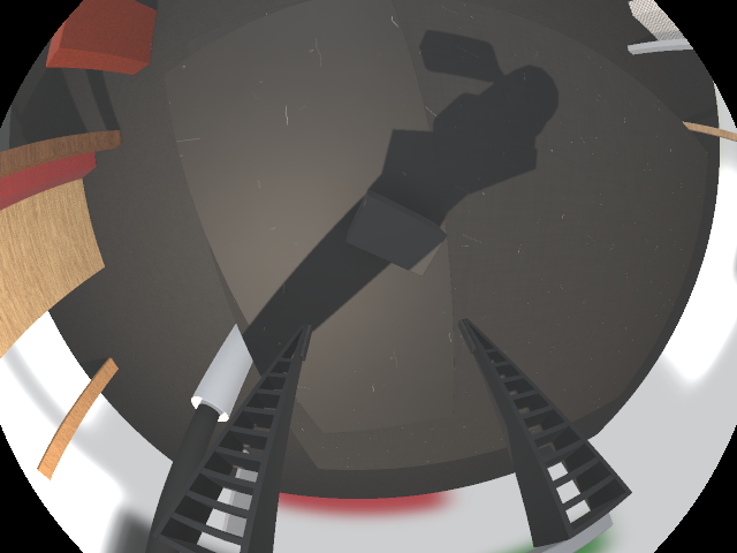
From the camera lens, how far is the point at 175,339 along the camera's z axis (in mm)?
1227

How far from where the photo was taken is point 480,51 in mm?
157

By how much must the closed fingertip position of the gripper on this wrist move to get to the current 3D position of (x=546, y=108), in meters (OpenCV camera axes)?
(0.189, -0.213, 0.053)

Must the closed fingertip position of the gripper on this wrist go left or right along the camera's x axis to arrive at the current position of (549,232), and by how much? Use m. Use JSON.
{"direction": "right", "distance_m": 0.217}

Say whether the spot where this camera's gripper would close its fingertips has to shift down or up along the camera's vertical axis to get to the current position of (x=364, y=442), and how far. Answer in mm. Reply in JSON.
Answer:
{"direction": "down", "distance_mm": 341}

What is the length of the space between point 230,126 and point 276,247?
14.2 cm

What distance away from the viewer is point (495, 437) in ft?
1.615

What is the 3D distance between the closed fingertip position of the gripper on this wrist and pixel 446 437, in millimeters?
507

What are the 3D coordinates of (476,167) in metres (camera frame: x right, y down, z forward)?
(0.109, -0.110, 0.217)

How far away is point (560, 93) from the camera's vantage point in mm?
167

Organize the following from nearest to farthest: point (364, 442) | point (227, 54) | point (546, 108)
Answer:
point (227, 54), point (546, 108), point (364, 442)

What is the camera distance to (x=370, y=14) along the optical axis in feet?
0.465

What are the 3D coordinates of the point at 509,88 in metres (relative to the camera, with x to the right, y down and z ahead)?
(0.147, -0.196, 0.174)

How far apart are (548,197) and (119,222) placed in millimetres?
1755

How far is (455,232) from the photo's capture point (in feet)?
0.818

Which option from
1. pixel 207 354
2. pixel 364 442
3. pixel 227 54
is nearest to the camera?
pixel 227 54

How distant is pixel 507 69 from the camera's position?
16.4cm

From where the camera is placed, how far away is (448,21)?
0.143 meters

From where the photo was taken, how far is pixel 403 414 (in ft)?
1.313

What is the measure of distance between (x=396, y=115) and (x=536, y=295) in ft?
0.943

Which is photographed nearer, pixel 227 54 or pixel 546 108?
pixel 227 54

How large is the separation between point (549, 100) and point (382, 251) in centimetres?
26.3

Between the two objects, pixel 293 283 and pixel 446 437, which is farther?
pixel 446 437

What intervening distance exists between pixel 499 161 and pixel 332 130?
0.171 metres

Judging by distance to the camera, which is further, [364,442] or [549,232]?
[364,442]

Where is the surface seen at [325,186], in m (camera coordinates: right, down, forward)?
(-0.042, -0.087, 0.226)

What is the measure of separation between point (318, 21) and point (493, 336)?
0.442 meters
